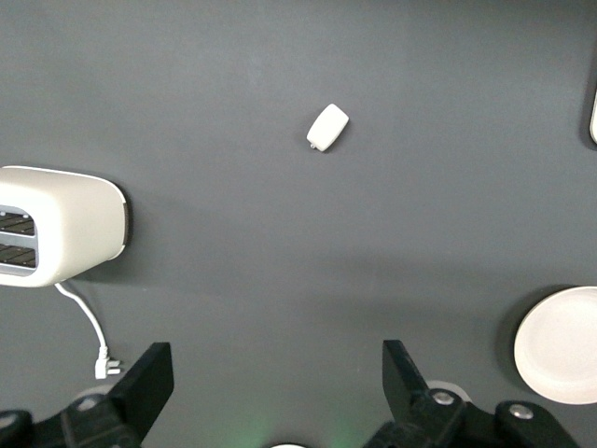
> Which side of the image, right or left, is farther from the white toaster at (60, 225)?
right
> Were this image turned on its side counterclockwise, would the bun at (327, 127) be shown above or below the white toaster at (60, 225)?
above
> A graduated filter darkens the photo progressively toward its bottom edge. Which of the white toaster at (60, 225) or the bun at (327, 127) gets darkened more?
the white toaster
